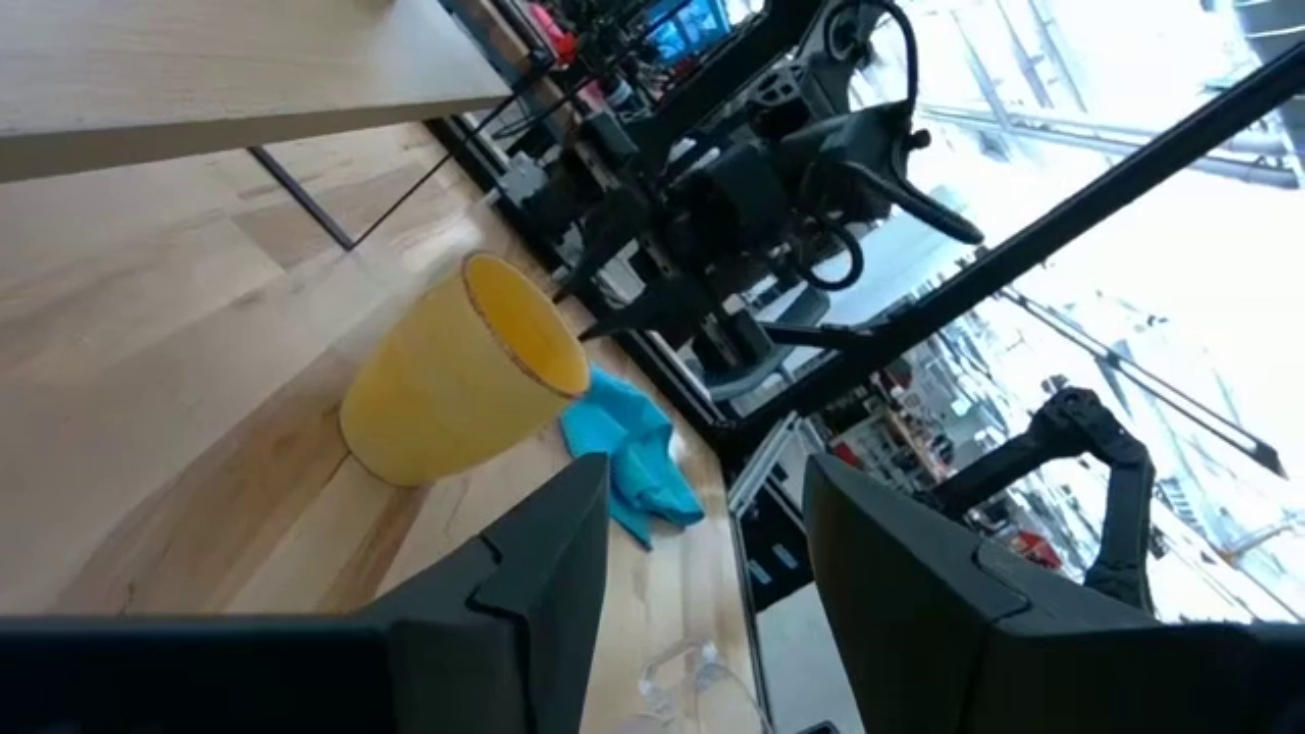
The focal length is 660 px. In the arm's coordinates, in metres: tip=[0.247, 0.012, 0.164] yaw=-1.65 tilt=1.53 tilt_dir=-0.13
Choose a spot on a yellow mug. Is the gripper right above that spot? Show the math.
Yellow mug: at (474, 376)
Going straight down, the gripper lands: below the image
Offset right in the image: about -0.013 m
Offset up in the image: about 0.175 m
Image right, in the arm's axes = (cos(yaw), sin(yaw)) = (cos(-1.65), sin(-1.65)) = (-0.079, -0.997)
Image up, in the arm's axes = (-sin(yaw), cos(yaw)) = (0.997, -0.079)
Move = offset right * image right + offset up * image up = -0.013 * (-0.079, -0.997) + 0.175 * (0.997, -0.079) = (0.176, -0.001) m
Target = tip + move = (0.247, 0.012) + (0.176, -0.001) = (0.423, 0.011) m
Length of the move = sqrt(0.176^2 + (-0.001)^2) = 0.176 m
Lined up (within 0.02 m)? 0.176 >= 0.02, so no
